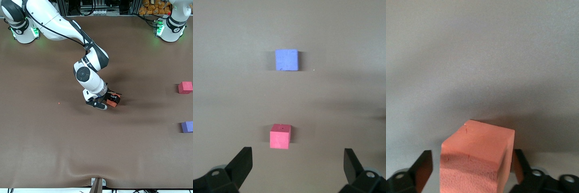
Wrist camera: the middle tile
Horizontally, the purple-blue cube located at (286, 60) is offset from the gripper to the left.
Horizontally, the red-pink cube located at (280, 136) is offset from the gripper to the left.
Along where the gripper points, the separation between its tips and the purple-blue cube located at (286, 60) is 29.2 cm.
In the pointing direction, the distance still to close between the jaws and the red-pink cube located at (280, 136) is 32.7 cm.
